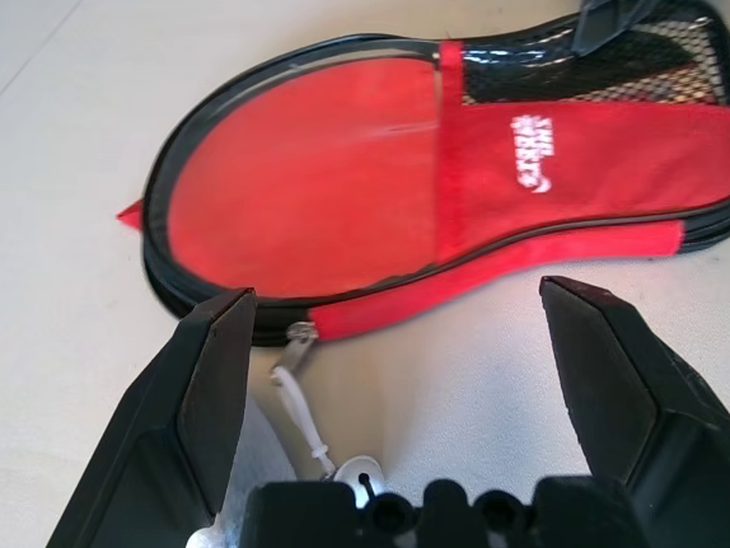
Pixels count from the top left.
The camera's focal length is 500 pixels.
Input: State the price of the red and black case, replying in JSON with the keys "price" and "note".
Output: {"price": null, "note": "The price can't be told from the photo."}
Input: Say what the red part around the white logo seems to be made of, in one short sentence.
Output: It seems to be made of woven fabric.
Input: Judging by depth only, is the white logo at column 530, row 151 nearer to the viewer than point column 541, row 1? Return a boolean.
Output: True
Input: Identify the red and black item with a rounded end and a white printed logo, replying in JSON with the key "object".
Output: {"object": "zippered paddle-shaped case"}
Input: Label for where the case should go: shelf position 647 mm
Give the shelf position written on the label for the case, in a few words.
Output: 647 mm
